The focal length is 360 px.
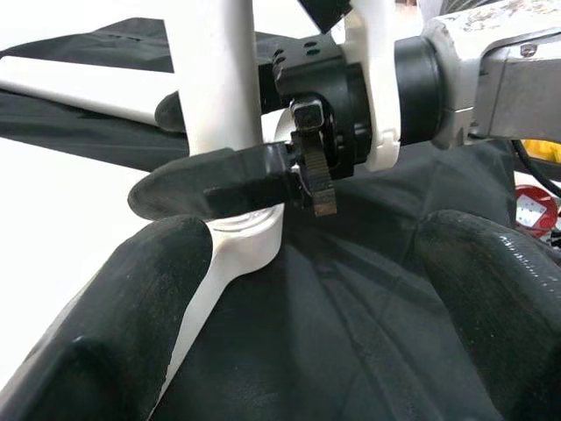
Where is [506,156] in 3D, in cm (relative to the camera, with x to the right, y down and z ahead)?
(16.8, -4.0, 26.8)

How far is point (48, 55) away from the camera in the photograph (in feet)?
1.27

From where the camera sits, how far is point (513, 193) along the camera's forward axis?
24.2cm

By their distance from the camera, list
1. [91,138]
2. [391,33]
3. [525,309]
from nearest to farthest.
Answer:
[525,309] → [391,33] → [91,138]

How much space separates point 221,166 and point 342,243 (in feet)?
0.34

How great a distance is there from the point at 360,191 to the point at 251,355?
0.427 ft

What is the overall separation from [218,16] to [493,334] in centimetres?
12.7

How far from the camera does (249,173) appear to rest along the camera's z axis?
123mm

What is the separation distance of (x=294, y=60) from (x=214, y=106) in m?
0.04

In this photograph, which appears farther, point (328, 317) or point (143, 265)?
point (328, 317)

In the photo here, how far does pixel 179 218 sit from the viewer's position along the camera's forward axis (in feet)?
0.30

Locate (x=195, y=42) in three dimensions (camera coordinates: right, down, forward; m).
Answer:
(-0.035, -0.061, 0.128)

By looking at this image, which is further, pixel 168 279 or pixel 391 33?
pixel 391 33

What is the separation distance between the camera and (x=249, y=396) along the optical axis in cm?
14.0

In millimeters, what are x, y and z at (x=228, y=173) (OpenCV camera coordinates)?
(-21, -13, 124)

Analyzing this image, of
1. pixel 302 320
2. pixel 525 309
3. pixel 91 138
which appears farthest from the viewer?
pixel 91 138

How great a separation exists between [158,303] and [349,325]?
0.12 meters

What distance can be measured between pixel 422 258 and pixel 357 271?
0.303ft

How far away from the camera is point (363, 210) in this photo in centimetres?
22.4

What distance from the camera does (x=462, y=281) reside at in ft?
0.26

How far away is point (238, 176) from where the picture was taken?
4.86 inches

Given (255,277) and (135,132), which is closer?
(255,277)

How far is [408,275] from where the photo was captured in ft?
0.62
